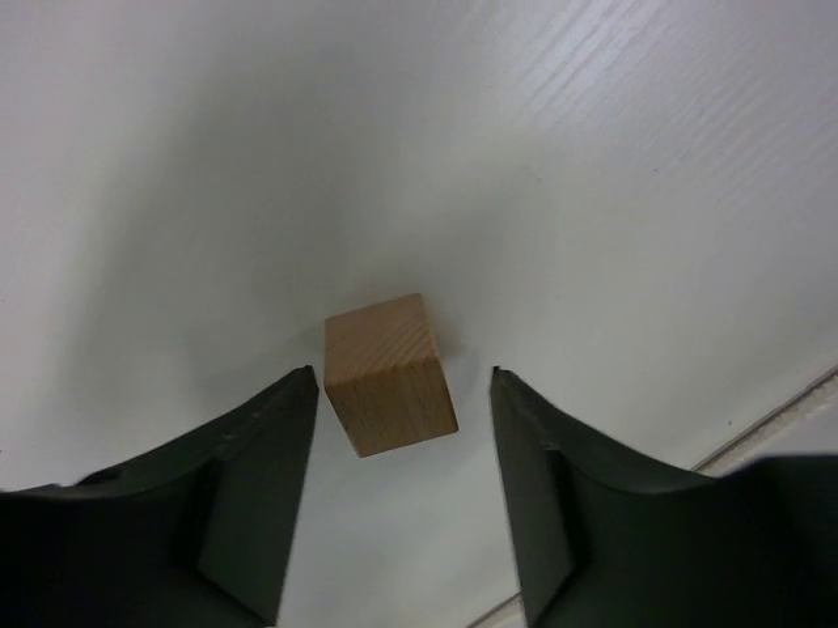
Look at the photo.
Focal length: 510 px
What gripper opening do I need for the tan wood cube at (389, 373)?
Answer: Best guess: 0.029 m.
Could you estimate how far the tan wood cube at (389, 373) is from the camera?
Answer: Around 0.128 m.
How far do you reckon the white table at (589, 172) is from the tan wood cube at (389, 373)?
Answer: Approximately 0.074 m.
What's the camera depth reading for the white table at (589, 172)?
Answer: The camera is 0.134 m from the white table at (589, 172).
